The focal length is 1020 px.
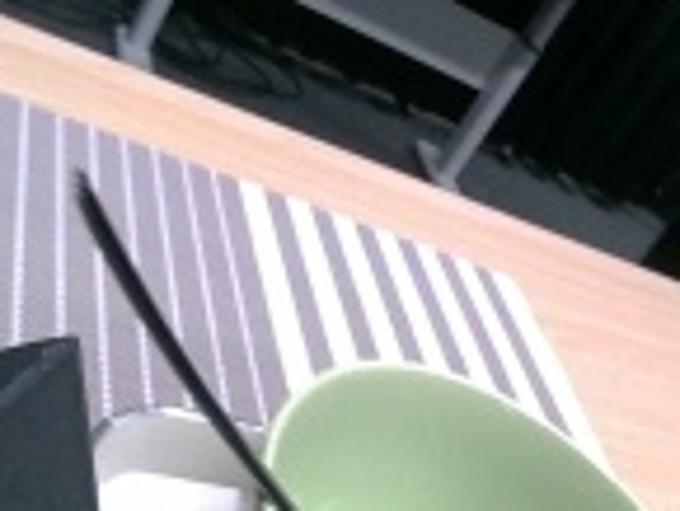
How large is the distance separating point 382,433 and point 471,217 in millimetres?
304

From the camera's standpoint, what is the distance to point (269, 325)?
36.8 centimetres

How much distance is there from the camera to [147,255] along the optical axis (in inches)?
14.41

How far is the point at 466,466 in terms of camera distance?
0.27m

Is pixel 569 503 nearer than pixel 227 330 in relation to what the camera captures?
Yes

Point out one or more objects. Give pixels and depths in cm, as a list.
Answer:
- handle [180,368]: 17.6 cm

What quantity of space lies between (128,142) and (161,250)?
0.07 meters

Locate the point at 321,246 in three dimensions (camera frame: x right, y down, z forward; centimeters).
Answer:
(-0.6, -0.4, 43.7)

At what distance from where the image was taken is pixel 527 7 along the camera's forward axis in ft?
7.70

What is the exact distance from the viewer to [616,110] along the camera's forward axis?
8.817 ft

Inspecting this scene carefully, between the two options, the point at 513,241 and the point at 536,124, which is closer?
the point at 513,241

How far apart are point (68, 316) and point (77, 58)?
0.572ft

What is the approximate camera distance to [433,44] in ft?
7.11

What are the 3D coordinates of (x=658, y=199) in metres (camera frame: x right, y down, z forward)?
(0.935, -0.165, 2.889)

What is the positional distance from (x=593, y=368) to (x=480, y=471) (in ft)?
0.73

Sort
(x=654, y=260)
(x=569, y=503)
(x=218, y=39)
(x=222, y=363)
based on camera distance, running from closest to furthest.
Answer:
1. (x=569, y=503)
2. (x=222, y=363)
3. (x=654, y=260)
4. (x=218, y=39)

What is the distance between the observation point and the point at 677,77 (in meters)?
2.64

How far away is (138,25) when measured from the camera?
201.5 cm
